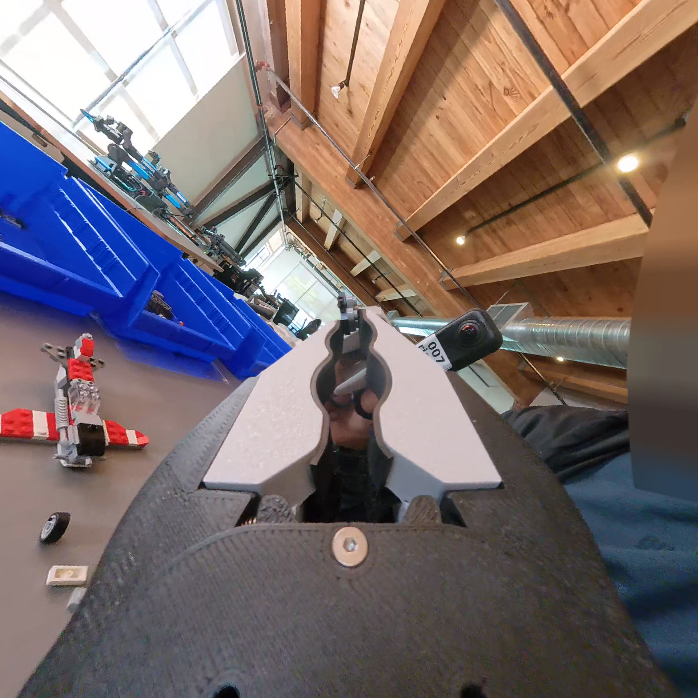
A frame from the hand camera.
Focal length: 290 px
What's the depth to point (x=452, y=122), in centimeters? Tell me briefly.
Point (x=452, y=122) is at a depth of 296.0 centimeters.
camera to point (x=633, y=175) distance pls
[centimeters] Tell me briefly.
Point (x=633, y=175) sits 218.8 centimeters from the camera.
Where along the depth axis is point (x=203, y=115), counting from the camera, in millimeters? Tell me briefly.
Seen from the camera, point (x=203, y=115) lies at a depth of 3775 millimeters.
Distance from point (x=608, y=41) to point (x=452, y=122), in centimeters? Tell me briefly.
The distance separating point (x=452, y=122) and point (x=608, y=41) is roughly 158.4 centimeters.
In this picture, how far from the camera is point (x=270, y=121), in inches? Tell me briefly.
The distance between the lens and point (x=270, y=121) is 181.4 inches.
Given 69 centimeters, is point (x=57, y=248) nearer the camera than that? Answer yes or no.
Yes.
